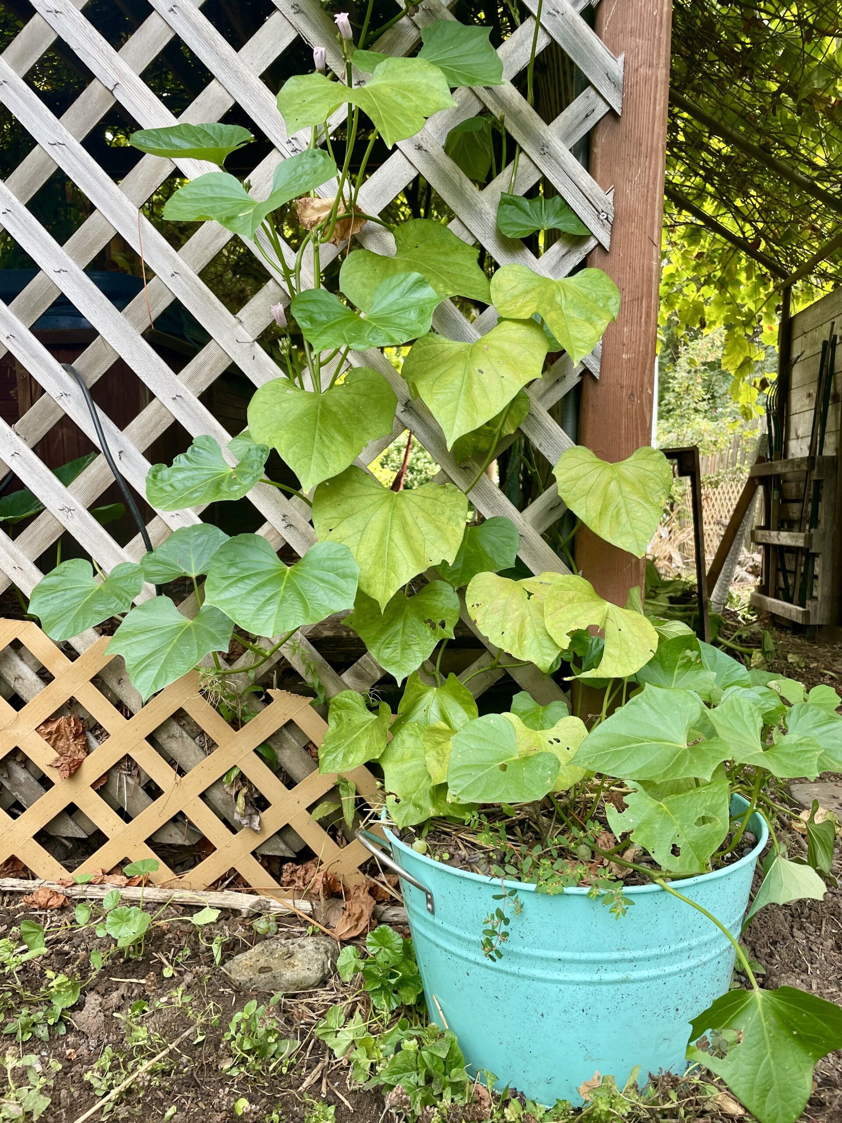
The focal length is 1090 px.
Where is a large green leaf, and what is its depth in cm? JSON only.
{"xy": [376, 99], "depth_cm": 117.0}
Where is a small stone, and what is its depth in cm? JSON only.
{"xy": [285, 963], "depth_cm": 139.4}
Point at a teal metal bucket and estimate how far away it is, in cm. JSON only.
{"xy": [574, 971], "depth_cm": 111.7}
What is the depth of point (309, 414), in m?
1.267
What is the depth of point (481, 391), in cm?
123.1
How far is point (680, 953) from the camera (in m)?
1.125
